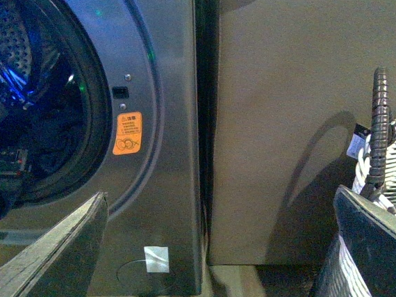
1. How far does the arm still need to advance before the fingertips are even with the grey-and-white woven basket at pixel [393, 165]?
a) 21.0 cm
b) 33.9 cm
a)
2. Determine the left-right offset of the grey-and-white woven basket at pixel [393, 165] from the fingertips.
a) 25.0 cm to the right
b) 25.0 cm to the left
a)
